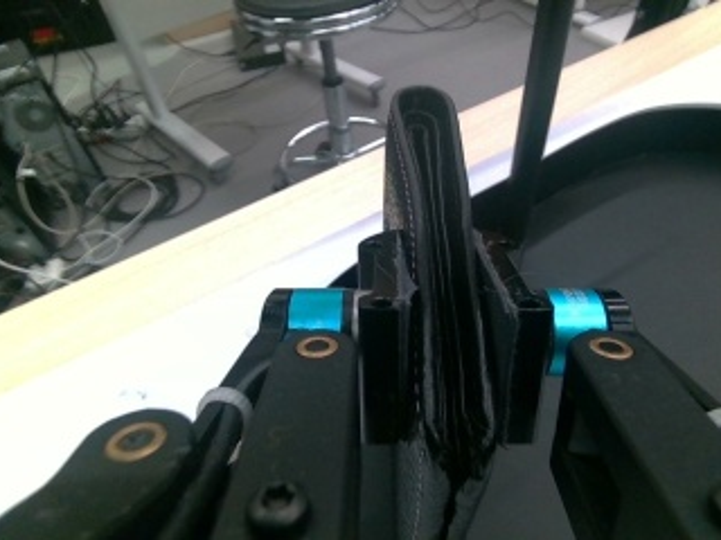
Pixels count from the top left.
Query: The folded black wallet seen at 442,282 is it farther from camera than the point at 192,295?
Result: No.
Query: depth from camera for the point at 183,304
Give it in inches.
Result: 9.2 in.
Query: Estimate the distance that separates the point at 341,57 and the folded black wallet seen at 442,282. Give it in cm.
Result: 191.7 cm.
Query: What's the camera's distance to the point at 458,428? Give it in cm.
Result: 8.5 cm.
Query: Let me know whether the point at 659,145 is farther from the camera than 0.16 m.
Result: Yes.
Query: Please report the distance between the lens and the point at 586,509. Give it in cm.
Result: 6.9 cm.
